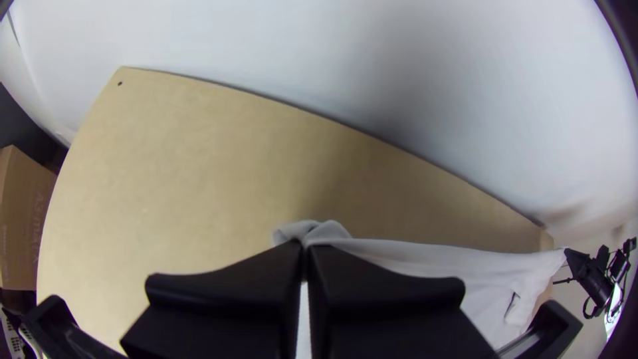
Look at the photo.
How far away does pixel x=270, y=184 sit from the point where this was shot?
(A) 0.205 m (B) 0.435 m (C) 1.955 m (D) 0.922 m
Answer: A
Out of pixel x=302, y=214 and pixel x=412, y=171, which one is the farther away?
(A) pixel x=412, y=171 (B) pixel x=302, y=214
Answer: A
distance from camera to pixel x=410, y=74?
(A) 0.329 m (B) 0.187 m (C) 0.106 m
Answer: B
Tell which is farther away: pixel x=347, y=48 or pixel x=366, y=185.
(A) pixel x=347, y=48 (B) pixel x=366, y=185
Answer: B
What's the range from the camera to pixel x=401, y=111?
(A) 0.238 m (B) 0.120 m
Answer: A
What's the straight distance from pixel x=412, y=171 over to pixel x=410, y=74?
(A) 0.239 m (B) 0.967 m (C) 0.119 m (D) 0.481 m
Answer: C
I want to know how far pixel x=270, y=184 is from pixel x=302, y=214.
(A) 0.039 m (B) 0.155 m (C) 0.077 m
Answer: A
What is the direct line distance between pixel x=366, y=185 and pixel x=401, y=111?
(A) 0.136 m (B) 0.097 m
Answer: B
